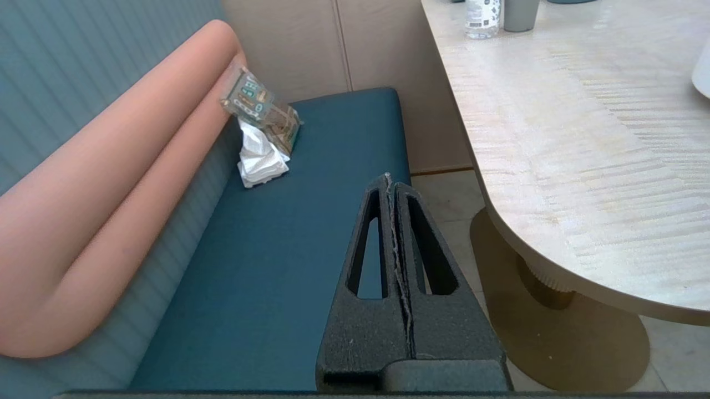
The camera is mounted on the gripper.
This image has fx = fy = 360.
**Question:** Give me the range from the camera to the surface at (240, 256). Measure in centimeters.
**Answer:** 86.1

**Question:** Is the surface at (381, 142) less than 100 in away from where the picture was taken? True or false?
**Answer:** true

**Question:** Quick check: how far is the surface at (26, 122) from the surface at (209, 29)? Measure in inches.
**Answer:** 28.8

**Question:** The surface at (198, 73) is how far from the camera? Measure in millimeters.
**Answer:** 963

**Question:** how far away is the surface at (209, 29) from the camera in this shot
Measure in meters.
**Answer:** 1.131

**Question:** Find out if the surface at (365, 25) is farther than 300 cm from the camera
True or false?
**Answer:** false

